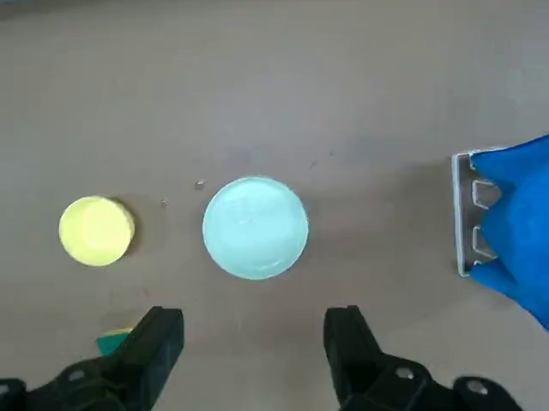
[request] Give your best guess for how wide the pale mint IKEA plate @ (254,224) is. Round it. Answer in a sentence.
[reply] In reality, the pale mint IKEA plate @ (254,224) is 0.18 m wide.
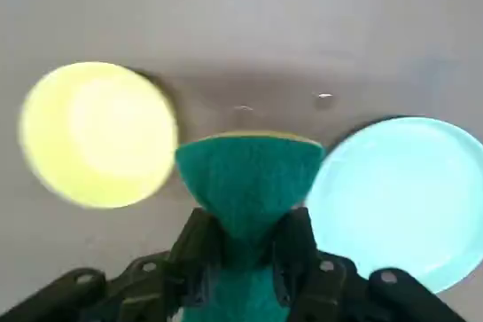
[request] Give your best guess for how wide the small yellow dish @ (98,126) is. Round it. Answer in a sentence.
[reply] In reality, the small yellow dish @ (98,126) is 0.12 m wide.
